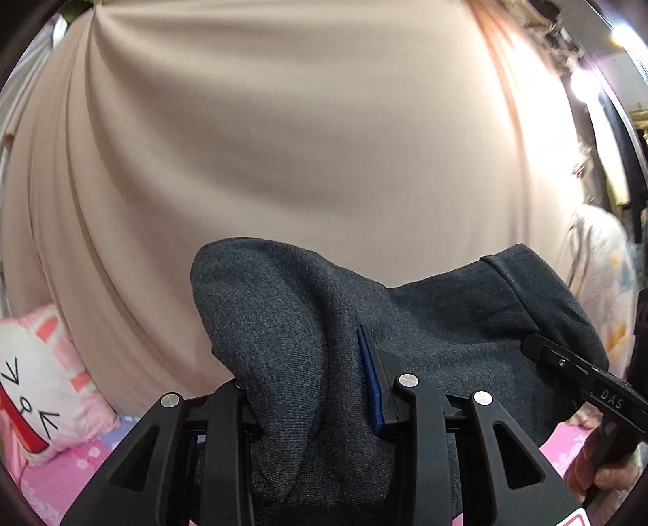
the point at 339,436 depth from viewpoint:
7.5 centimeters.
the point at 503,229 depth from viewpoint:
39.7 centimeters.
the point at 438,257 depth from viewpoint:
37.3 centimeters.
